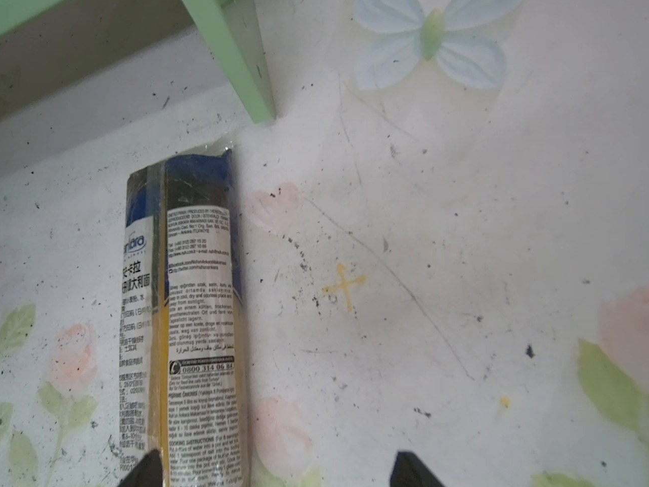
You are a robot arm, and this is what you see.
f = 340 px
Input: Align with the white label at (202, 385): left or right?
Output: left
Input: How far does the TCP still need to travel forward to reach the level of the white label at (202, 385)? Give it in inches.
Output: 2.8 in
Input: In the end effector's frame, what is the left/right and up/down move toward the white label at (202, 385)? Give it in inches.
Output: left: 1.7 in; down: 1.6 in
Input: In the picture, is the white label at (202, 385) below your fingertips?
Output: no
